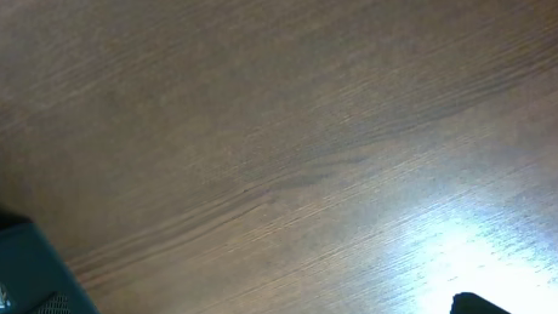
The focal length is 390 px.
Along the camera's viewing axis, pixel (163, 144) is 381 mm out.
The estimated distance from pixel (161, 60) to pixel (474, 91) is 308 mm.
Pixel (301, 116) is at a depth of 388 mm.
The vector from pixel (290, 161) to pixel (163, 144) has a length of 126 mm.
